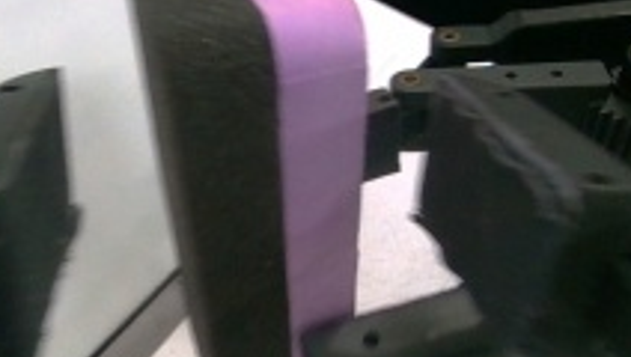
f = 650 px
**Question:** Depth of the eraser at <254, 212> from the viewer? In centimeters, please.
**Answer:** ~10.0 cm

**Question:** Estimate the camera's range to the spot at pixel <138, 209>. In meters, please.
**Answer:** ~0.215 m

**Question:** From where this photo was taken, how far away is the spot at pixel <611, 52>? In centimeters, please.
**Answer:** ~18.9 cm

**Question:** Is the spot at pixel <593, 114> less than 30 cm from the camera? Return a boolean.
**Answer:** true

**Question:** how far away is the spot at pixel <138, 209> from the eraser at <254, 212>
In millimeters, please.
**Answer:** ~126 mm

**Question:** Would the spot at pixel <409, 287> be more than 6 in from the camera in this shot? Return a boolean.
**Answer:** true

